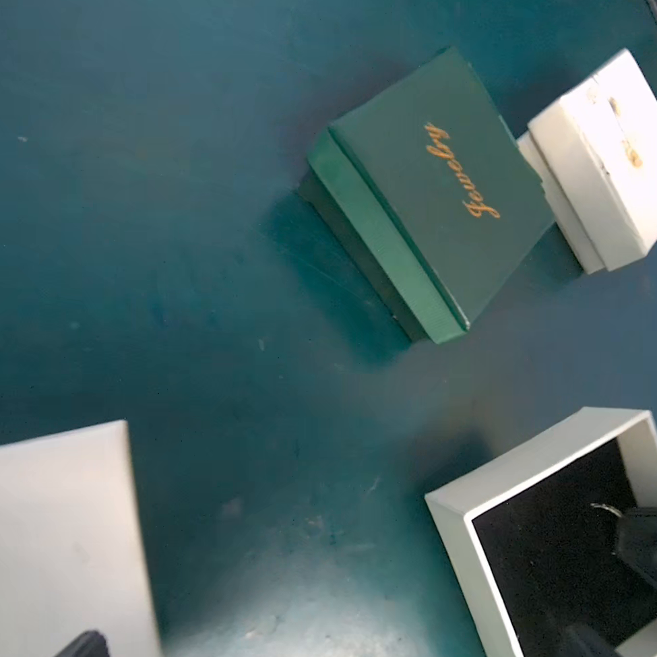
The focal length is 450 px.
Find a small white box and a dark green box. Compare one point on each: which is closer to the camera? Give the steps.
Small white box: at (604, 137), depth: about 22.6 cm
Dark green box: at (424, 191), depth: about 16.6 cm
Compare the depths: 16.6 < 22.6
Closer to the camera: dark green box
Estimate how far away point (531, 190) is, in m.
0.20
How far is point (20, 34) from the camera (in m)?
0.14
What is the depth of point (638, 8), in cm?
34.8
